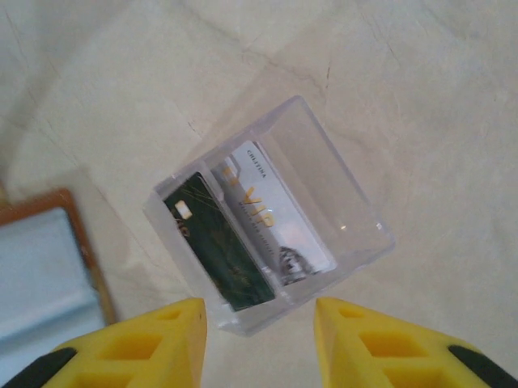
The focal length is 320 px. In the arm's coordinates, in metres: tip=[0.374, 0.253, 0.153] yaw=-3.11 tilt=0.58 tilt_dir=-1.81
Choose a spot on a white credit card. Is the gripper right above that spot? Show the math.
White credit card: at (257, 200)
Spot straight below the gripper: (230, 268)
Offset right in the image ≈ 0.015 m
Offset up in the image ≈ 0.042 m
Image right, in the arm's axes = (cos(yaw), sin(yaw)) = (cos(-3.11), sin(-3.11)) = (-1.000, -0.032)
Image up, in the arm's axes = (-sin(yaw), cos(yaw)) = (0.032, -1.000)
Move = offset right · image right + offset up · image up = 0.015 · (-1.000, -0.032) + 0.042 · (0.032, -1.000) = (-0.014, -0.042) m
Goal = tip + move = (0.374, 0.253) + (-0.014, -0.042) = (0.360, 0.211) m
Length of the move = √((-0.014)² + (-0.042)²) = 0.044 m
Lined up (within 0.02 m)? 0.044 ≥ 0.02, so no
